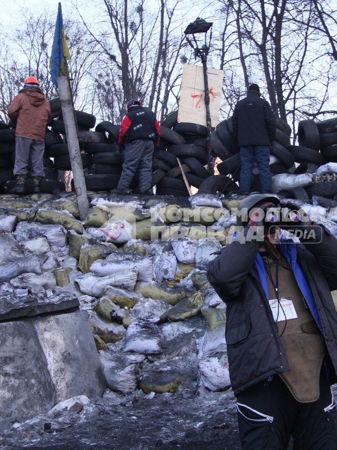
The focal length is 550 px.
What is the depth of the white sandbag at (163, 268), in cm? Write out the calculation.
Edge pixels: (166, 251), (166, 279)
Actual span ≈ 31.8 cm
Span in pixels = 279 - 251 = 28 px
Depth = focal length * actual span / span in pixels = 550 * 31.8 / 28 = 624.6 cm
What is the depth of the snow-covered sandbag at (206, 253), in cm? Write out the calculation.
Edge pixels: (215, 237), (195, 266)
Actual span ≈ 39.0 cm
Span in pixels = sqrt((215 - 195)^2 + (266 - 237)^2) = 35 px
Depth = focal length * actual span / span in pixels = 550 * 39.0 / 35 = 612.9 cm
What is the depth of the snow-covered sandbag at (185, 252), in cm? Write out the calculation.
Edge pixels: (185, 237), (184, 263)
Actual span ≈ 30.0 cm
Span in pixels = sqrt((185 - 184)^2 + (263 - 237)^2) = 26 px
Depth = focal length * actual span / span in pixels = 550 * 30.0 / 26 = 634.6 cm
